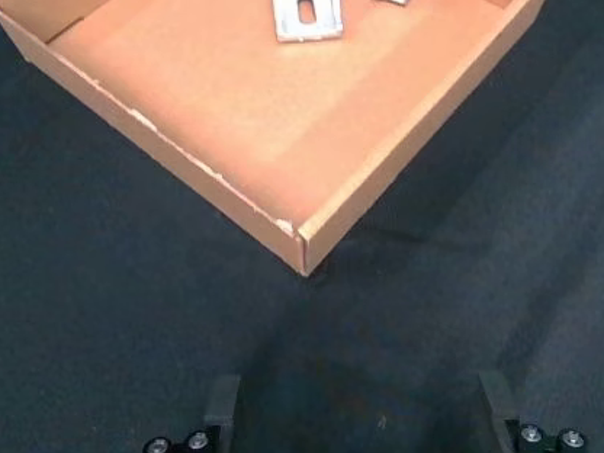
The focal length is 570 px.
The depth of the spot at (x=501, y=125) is 29 cm.
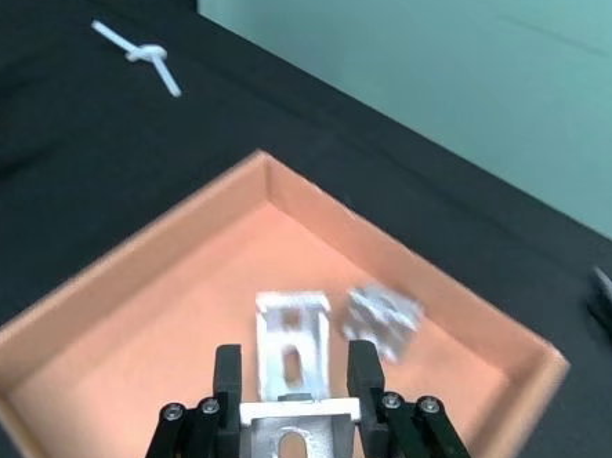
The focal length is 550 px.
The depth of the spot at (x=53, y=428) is 27 cm.
